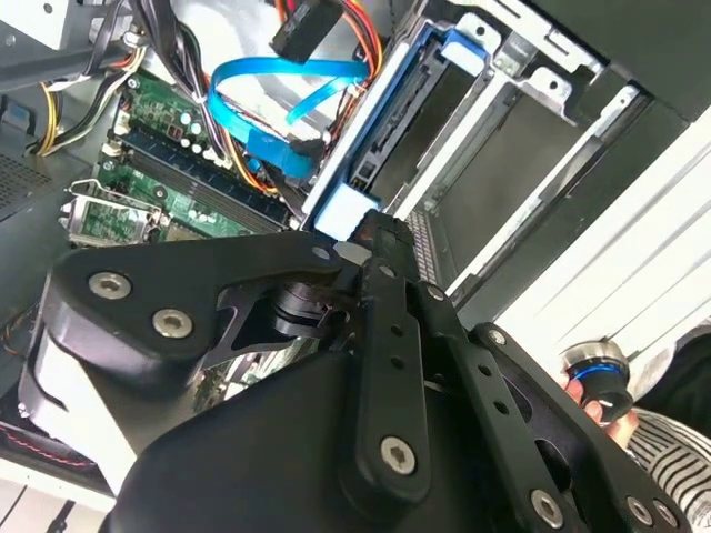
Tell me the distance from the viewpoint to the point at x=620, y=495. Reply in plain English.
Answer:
As far as I can tell, the point at x=620, y=495 is 80 mm from the camera.
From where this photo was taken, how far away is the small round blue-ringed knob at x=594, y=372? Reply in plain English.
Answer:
In this image, the depth of the small round blue-ringed knob at x=594, y=372 is roughly 418 mm.
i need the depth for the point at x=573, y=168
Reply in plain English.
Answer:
Relative to the camera, the point at x=573, y=168 sits at a depth of 176 mm.
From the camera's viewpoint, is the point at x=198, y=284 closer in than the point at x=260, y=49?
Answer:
yes
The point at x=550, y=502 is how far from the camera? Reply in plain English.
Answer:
Looking through the camera, the point at x=550, y=502 is about 68 mm away.
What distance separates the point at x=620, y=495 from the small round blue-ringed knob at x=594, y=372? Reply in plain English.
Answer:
The direct distance between the point at x=620, y=495 and the small round blue-ringed knob at x=594, y=372 works out to 389 mm.
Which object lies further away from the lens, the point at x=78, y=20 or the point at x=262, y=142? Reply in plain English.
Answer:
Comparing the point at x=262, y=142 and the point at x=78, y=20, the more distant object is the point at x=78, y=20.
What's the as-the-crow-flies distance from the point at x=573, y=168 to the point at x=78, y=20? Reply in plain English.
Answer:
In the real scene, the point at x=573, y=168 and the point at x=78, y=20 are separated by 256 mm, point to point.
